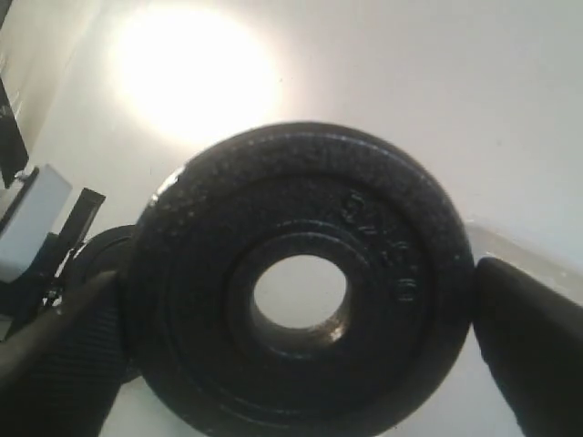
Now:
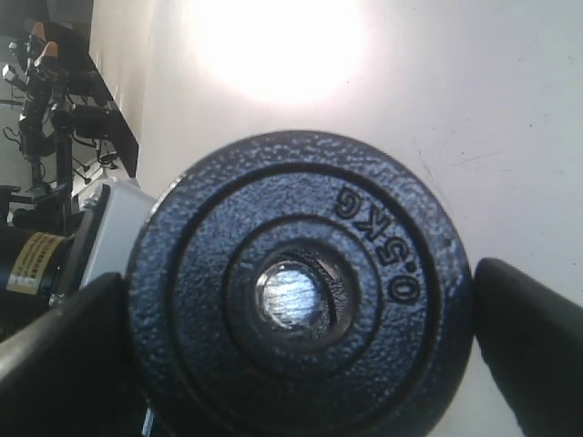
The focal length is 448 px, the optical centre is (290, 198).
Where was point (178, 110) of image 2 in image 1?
[81, 134]
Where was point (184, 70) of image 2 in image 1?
[97, 100]
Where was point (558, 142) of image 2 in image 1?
hidden
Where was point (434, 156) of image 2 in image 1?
hidden
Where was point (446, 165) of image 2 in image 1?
hidden
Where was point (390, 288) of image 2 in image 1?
moved
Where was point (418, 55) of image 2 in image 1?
hidden
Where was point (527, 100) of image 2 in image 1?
hidden
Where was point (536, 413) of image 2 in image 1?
on the gripper
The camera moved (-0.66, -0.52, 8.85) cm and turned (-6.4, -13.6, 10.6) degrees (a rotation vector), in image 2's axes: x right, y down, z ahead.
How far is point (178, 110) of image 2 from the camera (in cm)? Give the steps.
Match in image 1: (81, 134)
Lens distortion: small
Without the rotation = (81, 134) rotated by (6.4, 13.6, -10.6) degrees = (185, 117)
Disparity in x = 185 - 178 = 7 px, too small to triangulate
Estimated depth ≈ 67.7 cm
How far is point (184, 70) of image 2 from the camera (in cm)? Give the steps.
Match in image 1: (97, 100)
Lens distortion: small
Without the rotation = (97, 100) rotated by (6.4, 13.6, -10.6) degrees = (192, 82)
Disparity in y = 82 - 70 = 12 px
Pixels from centre = 82 - 198 = -116 px
Depth = (focal length * move down - pixels from centre * move ahead) / disparity = (448 * (-0.52) - (-116) * 8.85) / 12 = (-232.96 - (-1026.6)) / 12 = 793.64 / 12 = 66.1 cm
